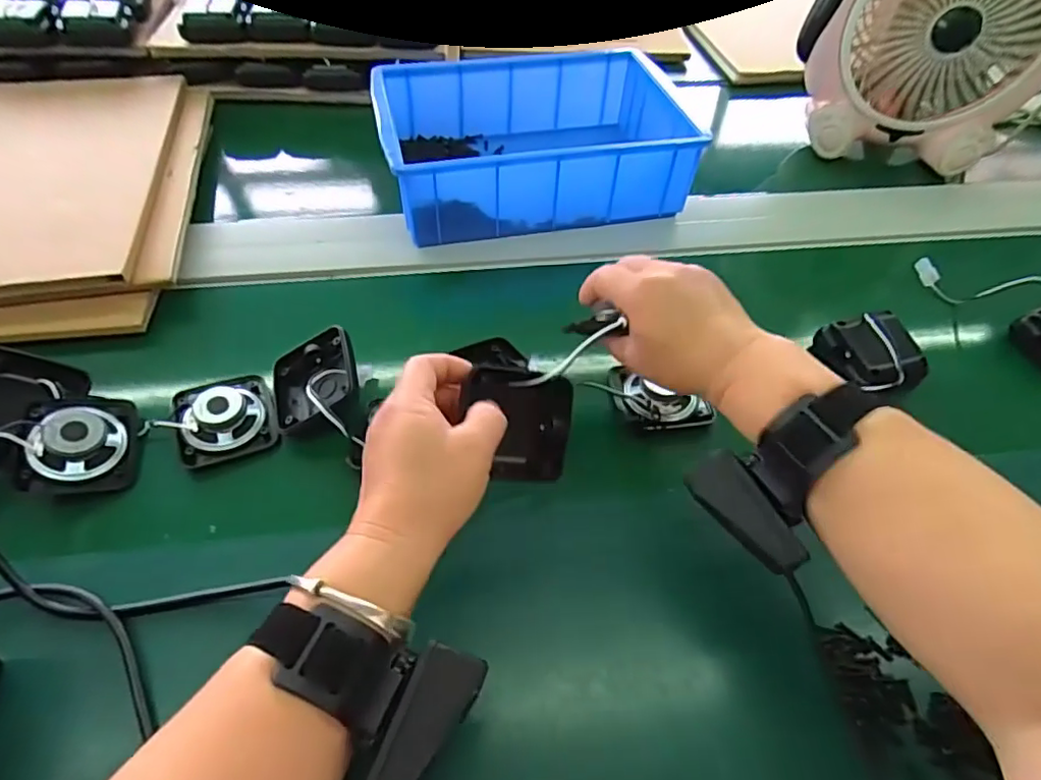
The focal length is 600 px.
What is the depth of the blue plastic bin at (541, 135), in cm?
60.8
